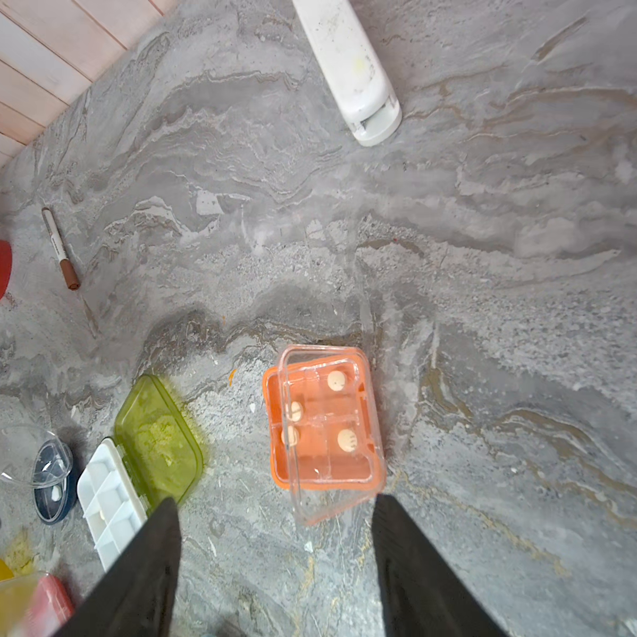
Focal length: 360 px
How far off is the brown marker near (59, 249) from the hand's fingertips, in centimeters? It measures 44.1 centimetres.
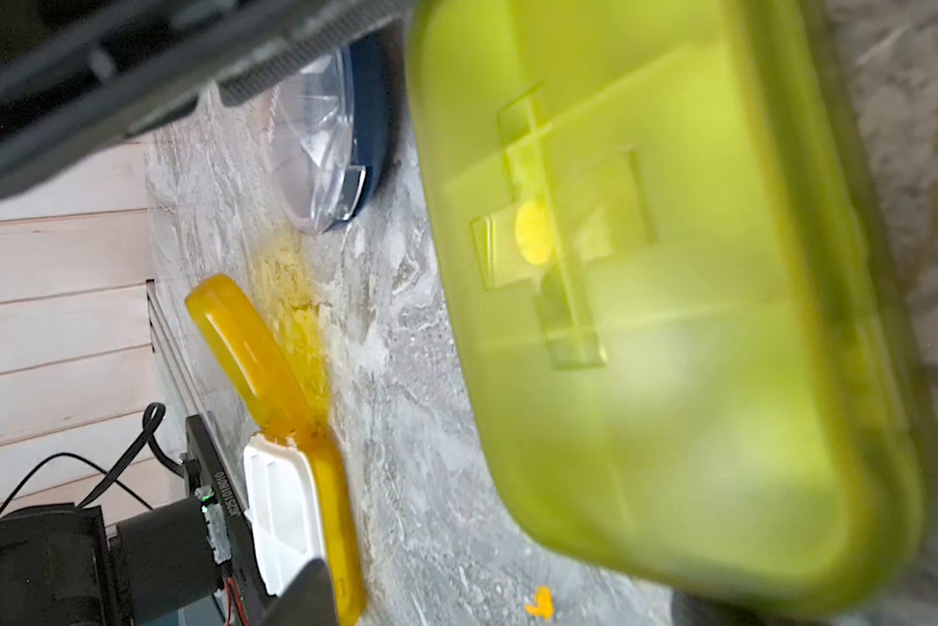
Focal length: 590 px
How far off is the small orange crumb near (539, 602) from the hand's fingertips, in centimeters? It measures 5.4 centimetres.
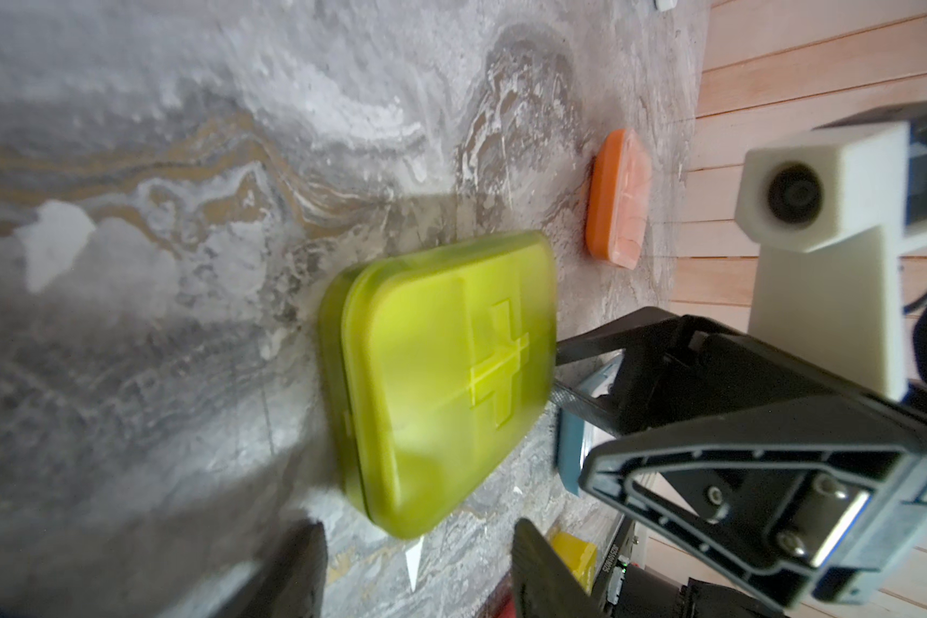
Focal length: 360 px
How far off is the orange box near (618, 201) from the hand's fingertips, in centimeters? It measures 19.5 centimetres.
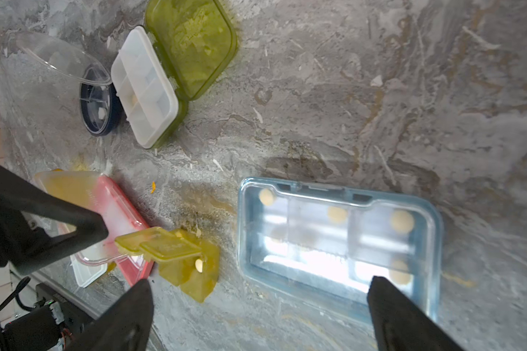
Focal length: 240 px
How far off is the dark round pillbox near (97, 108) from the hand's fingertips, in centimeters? It measures 26.8 centimetres.
